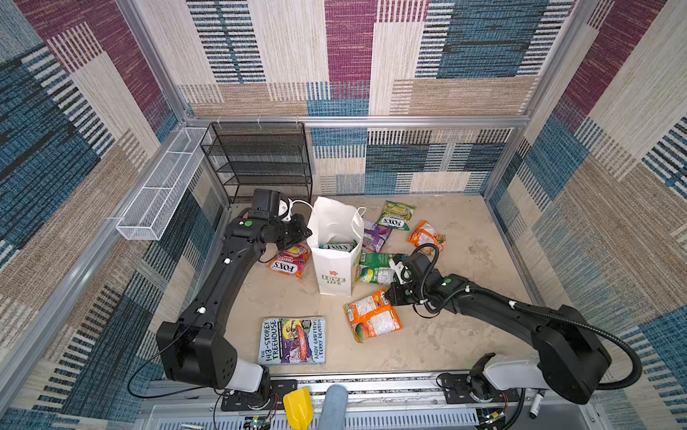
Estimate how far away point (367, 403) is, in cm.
74.1
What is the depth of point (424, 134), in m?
1.061
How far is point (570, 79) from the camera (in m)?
0.810
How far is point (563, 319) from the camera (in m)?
0.480
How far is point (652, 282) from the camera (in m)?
0.598
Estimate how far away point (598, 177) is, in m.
0.721
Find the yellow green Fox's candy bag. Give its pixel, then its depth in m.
(394, 215), 1.124 m
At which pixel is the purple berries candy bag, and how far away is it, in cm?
(375, 235), 106.9 cm
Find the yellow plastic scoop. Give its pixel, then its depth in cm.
(299, 411), 71.5 cm
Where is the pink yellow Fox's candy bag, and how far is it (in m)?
(292, 260), 0.981 m
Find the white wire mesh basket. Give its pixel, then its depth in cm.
(150, 214), 71.8 cm
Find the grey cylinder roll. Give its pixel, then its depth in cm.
(333, 412), 68.9 cm
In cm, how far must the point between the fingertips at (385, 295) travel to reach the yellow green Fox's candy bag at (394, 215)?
37.8
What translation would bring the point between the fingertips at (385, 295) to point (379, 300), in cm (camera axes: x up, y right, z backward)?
-1.8, -1.7, -0.2
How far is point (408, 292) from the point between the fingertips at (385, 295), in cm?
13.7
